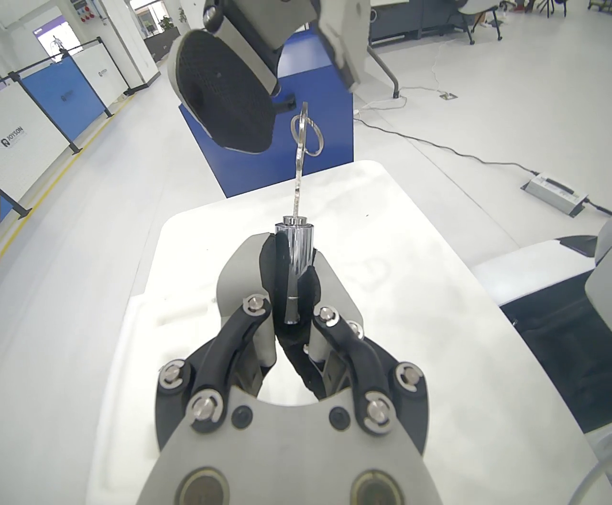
[request] Is it more than 50 cm from the camera to the point at (493, 215)? Return a boolean.
[reply] true
[request] How much farther away does the point at (169, 309) sit than the lock at (297, 239)? [centimeters] No need to be exact.
[reply] I'd say 29 cm.
[request] Where along the depth axis is the point at (102, 140), counting from the camera? [centimeters] No need to be exact.
[reply] Somewhere near 320 cm.
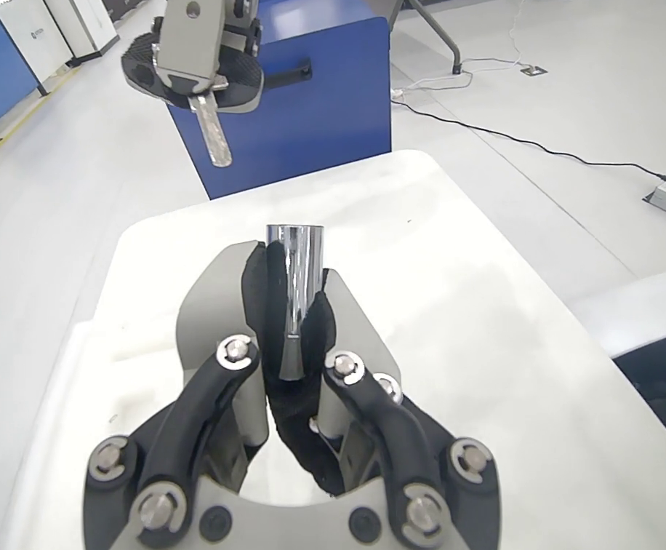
[request] Is it more than 50 cm from the camera to the blue cabinet at (316, 98)? Return a boolean.
[reply] true
[request] How much farther away does the point at (565, 28) sit than the point at (332, 140)? [centimeters] No need to be exact.
[reply] I'd say 199 cm.
[request] Where along the depth axis is the point at (594, 438), counting from the camera? [centimeters] No need to be exact.
[reply] Somewhere near 31 cm.
